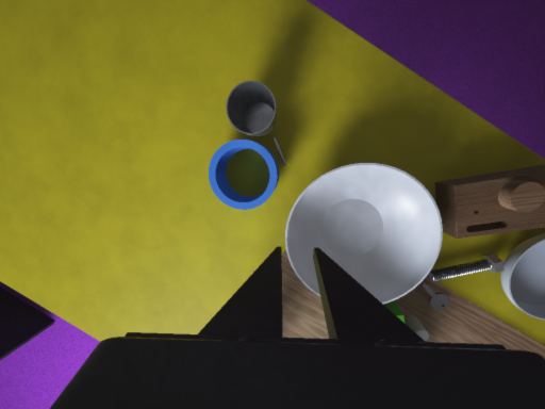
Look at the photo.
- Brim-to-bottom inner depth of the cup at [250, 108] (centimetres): 7.1
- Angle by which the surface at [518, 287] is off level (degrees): 0
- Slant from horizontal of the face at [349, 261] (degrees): 27
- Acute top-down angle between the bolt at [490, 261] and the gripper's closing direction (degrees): 18
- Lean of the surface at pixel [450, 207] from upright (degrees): 2
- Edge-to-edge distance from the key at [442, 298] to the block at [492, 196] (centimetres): 8.9
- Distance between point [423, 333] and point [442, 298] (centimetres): 6.5
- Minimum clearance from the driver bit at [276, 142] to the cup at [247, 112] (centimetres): 0.9
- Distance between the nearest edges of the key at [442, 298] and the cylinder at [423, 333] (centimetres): 3.1
